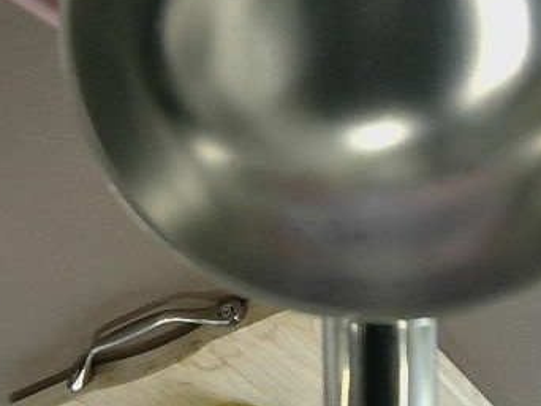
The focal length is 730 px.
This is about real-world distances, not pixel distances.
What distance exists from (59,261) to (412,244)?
264 mm

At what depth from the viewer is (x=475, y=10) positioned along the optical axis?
11.1 centimetres

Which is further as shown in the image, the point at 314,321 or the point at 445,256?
the point at 314,321

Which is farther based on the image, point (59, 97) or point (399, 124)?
point (59, 97)

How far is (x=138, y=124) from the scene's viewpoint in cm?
11.7

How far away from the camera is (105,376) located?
1.271 ft

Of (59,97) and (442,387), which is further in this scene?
(442,387)

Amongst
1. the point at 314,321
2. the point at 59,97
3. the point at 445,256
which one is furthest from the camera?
the point at 314,321

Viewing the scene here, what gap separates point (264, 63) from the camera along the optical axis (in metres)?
0.114

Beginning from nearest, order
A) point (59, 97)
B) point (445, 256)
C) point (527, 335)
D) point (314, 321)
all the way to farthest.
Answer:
point (445, 256) < point (59, 97) < point (314, 321) < point (527, 335)

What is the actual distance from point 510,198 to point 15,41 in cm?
20.9

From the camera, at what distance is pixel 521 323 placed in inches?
13.71

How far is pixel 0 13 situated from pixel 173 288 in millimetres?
149

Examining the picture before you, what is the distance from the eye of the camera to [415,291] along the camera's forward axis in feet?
0.354

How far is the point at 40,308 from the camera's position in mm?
369

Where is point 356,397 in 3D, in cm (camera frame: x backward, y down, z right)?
(-11.7, 3.1, 1.4)

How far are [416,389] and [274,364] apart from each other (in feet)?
0.807

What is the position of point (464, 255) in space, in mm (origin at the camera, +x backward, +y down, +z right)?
(-107, 8, 29)

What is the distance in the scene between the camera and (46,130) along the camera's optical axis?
0.953ft

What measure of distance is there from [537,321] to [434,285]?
0.867ft

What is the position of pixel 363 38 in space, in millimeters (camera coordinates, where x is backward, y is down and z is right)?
(-112, -25, 14)

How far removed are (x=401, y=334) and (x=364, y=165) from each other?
0.027m

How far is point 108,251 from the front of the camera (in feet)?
1.101
